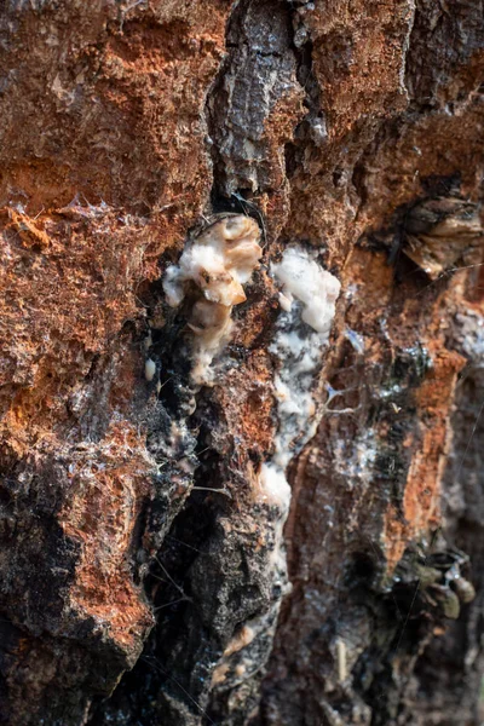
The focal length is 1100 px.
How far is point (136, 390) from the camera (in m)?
0.347
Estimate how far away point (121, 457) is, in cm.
34.2
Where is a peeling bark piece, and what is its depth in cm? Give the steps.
Position in the image: (444, 235)
Opposite edges: (405, 248), (480, 223)
Apparent span = sqrt((480 - 405)^2 + (248 - 223)^2) = 79 px
Real span: about 2.8 cm
Depth = focal length * real span / apparent span = 1100 * 2.8 / 79 = 39.0 cm
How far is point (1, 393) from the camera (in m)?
0.329
